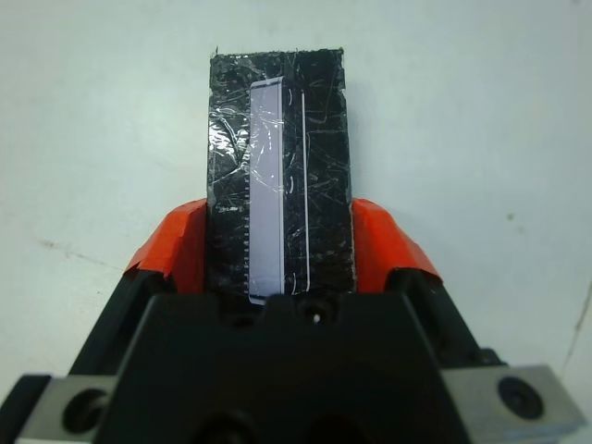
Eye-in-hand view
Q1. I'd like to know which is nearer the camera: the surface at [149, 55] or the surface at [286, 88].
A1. the surface at [286, 88]

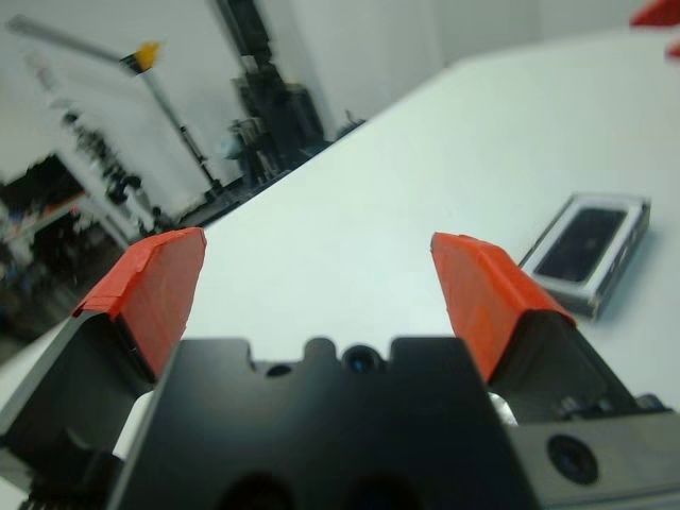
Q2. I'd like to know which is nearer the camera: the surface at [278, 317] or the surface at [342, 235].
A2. the surface at [278, 317]

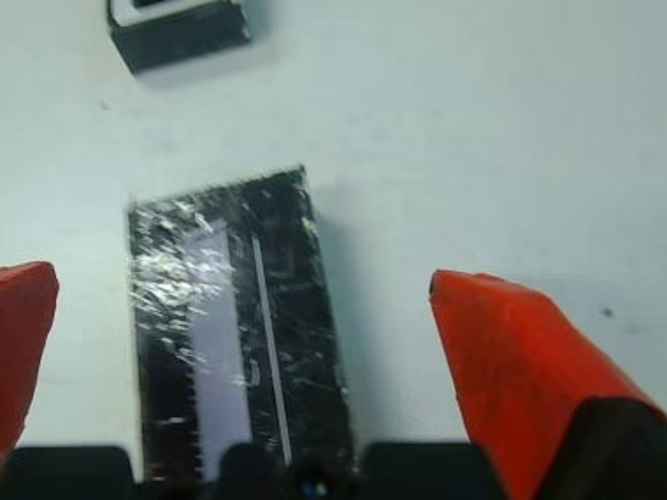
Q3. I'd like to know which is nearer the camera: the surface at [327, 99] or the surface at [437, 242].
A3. the surface at [437, 242]

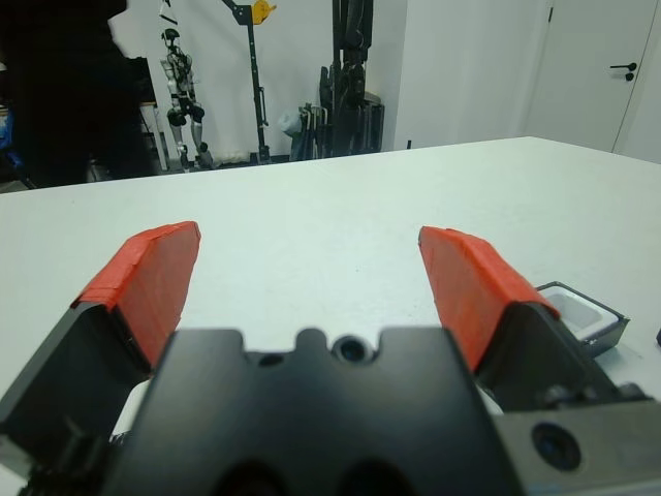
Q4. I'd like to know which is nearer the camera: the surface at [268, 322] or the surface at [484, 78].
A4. the surface at [268, 322]

